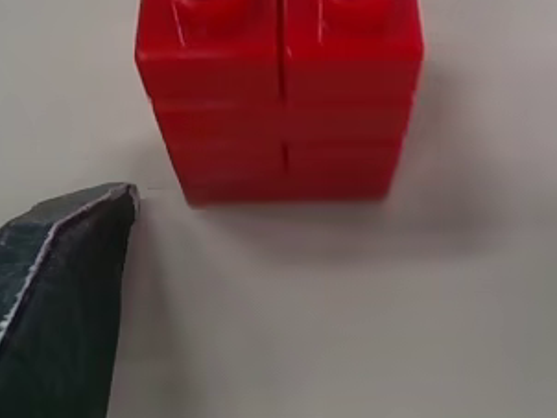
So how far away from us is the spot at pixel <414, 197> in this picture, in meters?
Around 0.107 m.
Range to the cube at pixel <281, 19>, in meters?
About 0.081 m from the camera.
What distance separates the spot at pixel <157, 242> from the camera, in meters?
The camera is 0.106 m from the spot at pixel <157, 242>.
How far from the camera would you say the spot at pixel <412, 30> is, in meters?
It's 0.079 m away.
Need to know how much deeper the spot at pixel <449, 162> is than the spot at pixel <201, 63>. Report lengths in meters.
0.028 m behind.
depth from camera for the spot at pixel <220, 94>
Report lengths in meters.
The spot at pixel <220, 94> sits about 0.085 m away.
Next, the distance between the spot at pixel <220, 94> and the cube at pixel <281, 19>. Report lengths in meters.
Around 0.011 m, point to point.
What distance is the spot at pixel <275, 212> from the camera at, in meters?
The spot at pixel <275, 212> sits about 0.107 m away.
